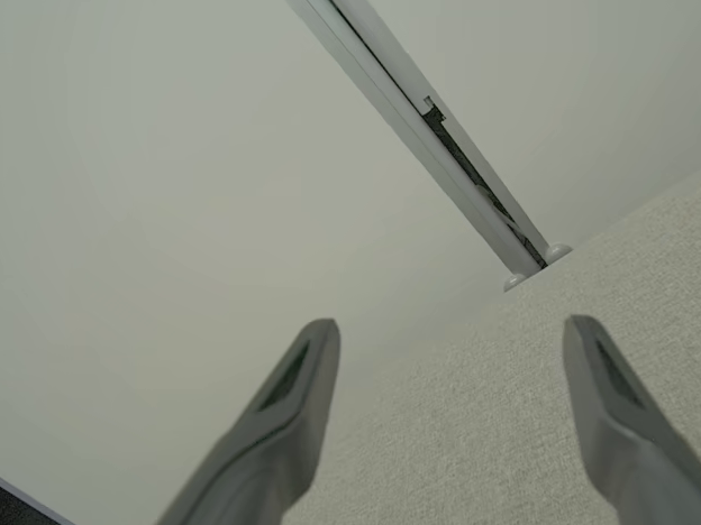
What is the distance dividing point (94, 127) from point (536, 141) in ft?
1.857

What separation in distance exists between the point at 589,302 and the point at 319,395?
31.0 centimetres

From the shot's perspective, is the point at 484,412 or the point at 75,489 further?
the point at 75,489

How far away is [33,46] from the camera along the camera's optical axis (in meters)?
0.730

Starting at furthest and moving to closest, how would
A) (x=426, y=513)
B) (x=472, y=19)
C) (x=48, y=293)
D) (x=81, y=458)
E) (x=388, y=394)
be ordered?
(x=81, y=458), (x=48, y=293), (x=472, y=19), (x=388, y=394), (x=426, y=513)

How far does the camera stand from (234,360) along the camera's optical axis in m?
0.901

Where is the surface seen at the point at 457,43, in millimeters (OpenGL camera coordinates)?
(125, 259, -635)

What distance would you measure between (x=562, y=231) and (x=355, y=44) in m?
0.360

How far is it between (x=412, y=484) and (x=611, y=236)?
9.39 inches

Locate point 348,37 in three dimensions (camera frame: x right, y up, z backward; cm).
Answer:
(-0.3, 26.8, -65.9)

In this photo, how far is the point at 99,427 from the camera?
40.03 inches

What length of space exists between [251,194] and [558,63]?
428 mm

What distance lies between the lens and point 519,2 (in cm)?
59.9

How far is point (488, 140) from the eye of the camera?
681 millimetres

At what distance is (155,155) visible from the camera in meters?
0.769

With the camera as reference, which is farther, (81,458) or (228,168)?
(81,458)

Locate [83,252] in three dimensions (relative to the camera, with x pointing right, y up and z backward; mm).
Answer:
(-375, 15, -858)

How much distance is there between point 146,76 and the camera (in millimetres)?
723

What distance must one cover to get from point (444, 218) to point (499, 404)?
0.421 metres

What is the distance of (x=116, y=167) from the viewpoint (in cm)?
78.6

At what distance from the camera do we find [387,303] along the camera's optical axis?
0.807m

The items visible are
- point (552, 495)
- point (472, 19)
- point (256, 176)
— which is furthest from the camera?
point (256, 176)

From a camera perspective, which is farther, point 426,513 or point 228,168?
point 228,168
